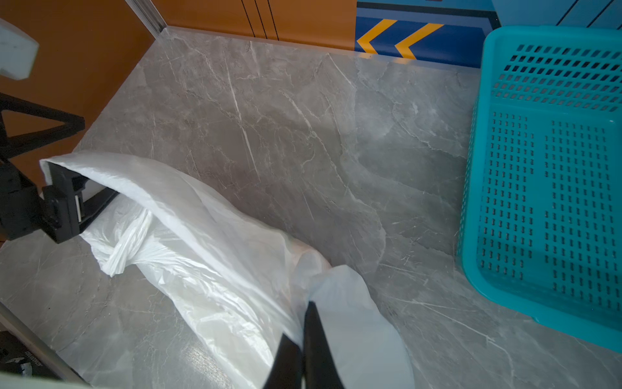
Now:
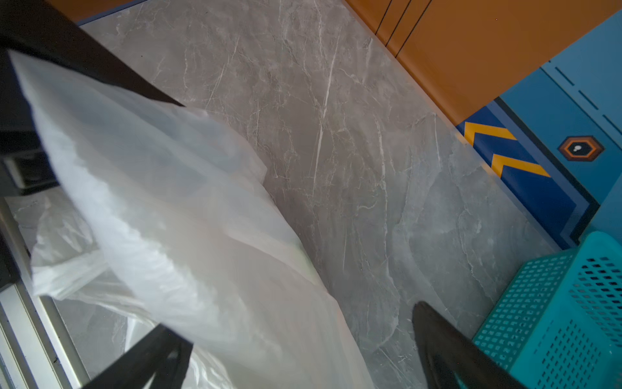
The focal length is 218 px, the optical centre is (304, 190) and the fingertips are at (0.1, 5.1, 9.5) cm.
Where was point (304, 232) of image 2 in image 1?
[267, 214]
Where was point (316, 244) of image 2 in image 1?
[281, 216]
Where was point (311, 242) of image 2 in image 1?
[277, 217]
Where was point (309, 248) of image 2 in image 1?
[277, 223]
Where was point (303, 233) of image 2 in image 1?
[267, 215]
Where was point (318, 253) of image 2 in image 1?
[287, 222]
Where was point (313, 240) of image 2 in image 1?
[277, 214]
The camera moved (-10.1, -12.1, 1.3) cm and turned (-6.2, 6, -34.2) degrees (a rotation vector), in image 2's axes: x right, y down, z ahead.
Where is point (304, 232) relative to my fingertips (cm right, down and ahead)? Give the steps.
In image 1: (267, 214)
Lens distortion: small
With the camera's turn undone = (267, 214) rotated by (6.2, -6, 34.2) degrees = (244, 160)
Parallax in y = 160 - 232 = -72 px
Pixels from centre = 160 - 190 = -30 px
Depth = (focal length * move down - pixels from centre * move ahead) / parallax = (218 * (-12.1) - (-30) * 1.3) / (-72) = (-2637.8 - (-39)) / (-72) = -2598.8 / (-72) = 36.1 cm
Right of the camera: about 0.0 cm
Down from the camera: about 6.5 cm
Offset = (right, down, depth) - fingertips = (0.0, 6.5, 36.1) - (0.1, 5.1, 9.5) = (-0.1, 1.4, 26.6) cm
Between the fingers? no
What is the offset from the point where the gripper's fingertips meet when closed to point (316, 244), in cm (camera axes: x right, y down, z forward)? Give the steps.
In image 1: (281, 216)
Lens distortion: small
With the camera's turn undone = (281, 216) rotated by (6.2, -6, 34.2) degrees = (255, 170)
Parallax in y = 170 - 244 = -74 px
Pixels from centre = 170 - 190 = -20 px
Depth = (focal length * move down - pixels from centre * move ahead) / parallax = (218 * (-12.1) - (-20) * 1.3) / (-74) = (-2637.8 - (-26)) / (-74) = -2611.8 / (-74) = 35.3 cm
Right of the camera: about 1.9 cm
Down from the camera: about 8.0 cm
Offset = (right, down, depth) - fingertips = (1.9, 8.0, 35.3) - (0.1, 5.1, 9.5) = (1.8, 2.9, 25.8) cm
Between the fingers? no
